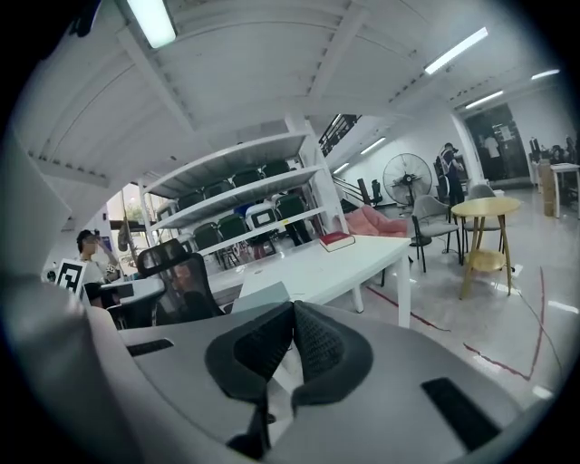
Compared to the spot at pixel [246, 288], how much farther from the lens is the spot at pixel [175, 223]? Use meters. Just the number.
0.68

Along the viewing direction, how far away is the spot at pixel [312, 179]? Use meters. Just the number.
1.90

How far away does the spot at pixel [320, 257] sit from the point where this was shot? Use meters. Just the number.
0.79

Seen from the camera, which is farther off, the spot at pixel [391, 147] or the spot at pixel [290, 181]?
spot at pixel [391, 147]

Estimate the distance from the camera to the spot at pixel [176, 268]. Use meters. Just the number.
0.79

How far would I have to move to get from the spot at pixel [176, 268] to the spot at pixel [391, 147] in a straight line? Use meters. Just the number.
6.14

